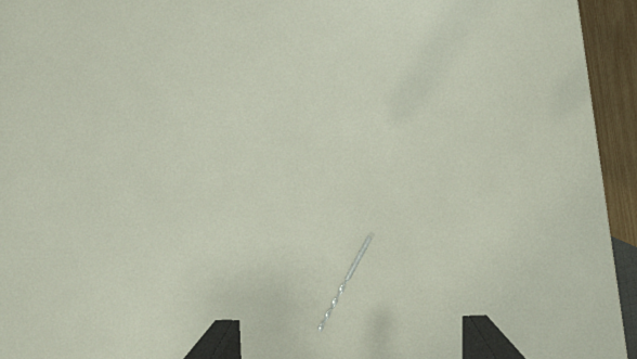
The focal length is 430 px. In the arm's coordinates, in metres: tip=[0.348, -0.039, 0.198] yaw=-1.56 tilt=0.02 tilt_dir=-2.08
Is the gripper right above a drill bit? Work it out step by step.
Drill bit: pixel (347, 280)
Where the gripper would land: (345, 242)
Offset right in the image ≈ 0.001 m
Offset up in the image ≈ -0.021 m
Image right, in the arm's axes = (cos(yaw), sin(yaw)) = (cos(-1.56), sin(-1.56)) = (0.011, -1.000)
Image up, in the arm's axes = (-sin(yaw), cos(yaw)) = (1.000, 0.011)
Move = offset right × image right + offset up × image up = 0.001 × (0.011, -1.000) + (-0.021) × (1.000, 0.011) = (-0.021, -0.001) m
Target = tip + move = (0.348, -0.039) + (-0.021, -0.001) = (0.327, -0.040) m
Length of the move = √((-0.021)² + (-0.001)²) = 0.021 m
Lined up (within 0.02 m)? 0.021 ≥ 0.02, so no
